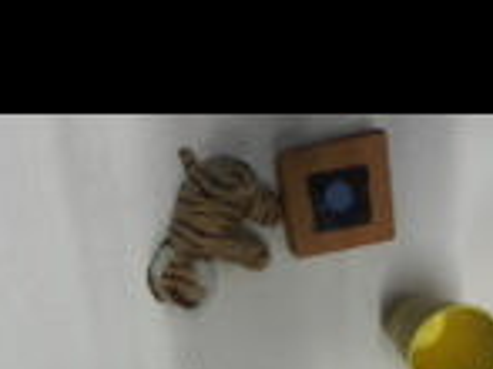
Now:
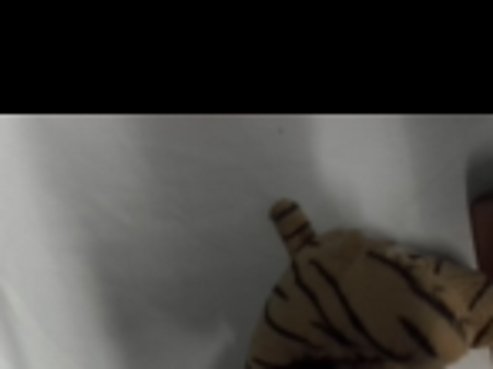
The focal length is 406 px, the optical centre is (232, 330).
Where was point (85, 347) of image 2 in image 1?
[84, 209]
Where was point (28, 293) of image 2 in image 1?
[59, 179]
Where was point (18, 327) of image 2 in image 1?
[52, 195]
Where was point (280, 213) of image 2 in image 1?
[182, 152]
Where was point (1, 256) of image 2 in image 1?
[48, 159]
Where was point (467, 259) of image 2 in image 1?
[273, 186]
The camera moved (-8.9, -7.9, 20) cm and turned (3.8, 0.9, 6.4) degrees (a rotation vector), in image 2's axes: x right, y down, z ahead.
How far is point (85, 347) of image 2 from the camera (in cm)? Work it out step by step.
In image 1: (84, 209)
Lens distortion: small
Without the rotation = (84, 209) rotated by (-3.8, -0.9, -6.4) degrees = (68, 254)
Parallax in y = 254 − 347 = -93 px
Pixels from centre = 254 − 330 = -76 px
Depth = (focal length × move down − pixels from centre × move ahead) ÷ parallax = (406 × (-7.9) − (-76) × 20) ÷ (-93) = (-3207.4 − (-1520)) ÷ (-93) = -1687.4 ÷ (-93) = 18.1 cm
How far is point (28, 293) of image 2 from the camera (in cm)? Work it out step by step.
In image 1: (59, 179)
Lens distortion: small
Without the rotation = (59, 179) rotated by (-3.8, -0.9, -6.4) degrees = (41, 228)
Parallax in y = 228 − 293 = -65 px
Pixels from centre = 228 − 330 = -102 px
Depth = (focal length × move down − pixels from centre × move ahead) ÷ parallax = (406 × (-7.9) − (-102) × 20) ÷ (-65) = (-3207.4 − (-2040)) ÷ (-65) = -1167.4 ÷ (-65) = 18.0 cm
